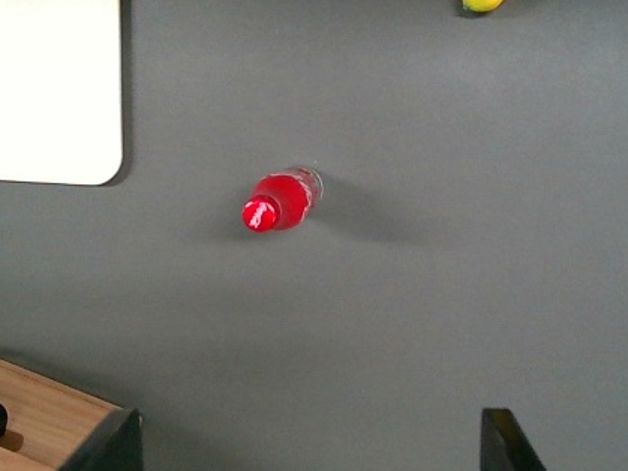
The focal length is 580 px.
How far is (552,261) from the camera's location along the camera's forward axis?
606 mm

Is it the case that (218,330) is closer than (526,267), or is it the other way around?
(526,267)

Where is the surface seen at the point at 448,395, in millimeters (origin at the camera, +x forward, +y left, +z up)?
(648, -152, -180)

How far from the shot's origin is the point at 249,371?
0.67 meters

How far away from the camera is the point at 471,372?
0.64 metres

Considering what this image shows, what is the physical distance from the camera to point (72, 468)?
0.11 metres

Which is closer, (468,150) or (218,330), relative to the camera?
(468,150)

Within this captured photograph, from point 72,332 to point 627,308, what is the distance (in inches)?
24.62

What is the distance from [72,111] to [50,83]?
39mm

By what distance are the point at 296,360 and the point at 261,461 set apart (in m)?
0.13

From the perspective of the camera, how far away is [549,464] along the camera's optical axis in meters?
0.65

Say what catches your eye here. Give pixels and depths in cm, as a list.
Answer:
- bottle [278, 200]: 46.3 cm
- tray [81, 41]: 62.2 cm

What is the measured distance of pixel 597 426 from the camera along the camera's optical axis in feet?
2.08

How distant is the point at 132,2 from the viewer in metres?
0.61

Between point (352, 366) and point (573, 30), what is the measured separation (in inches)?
16.75

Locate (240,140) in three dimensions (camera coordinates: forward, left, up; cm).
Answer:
(62.3, 7.8, 10.2)

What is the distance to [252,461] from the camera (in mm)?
692
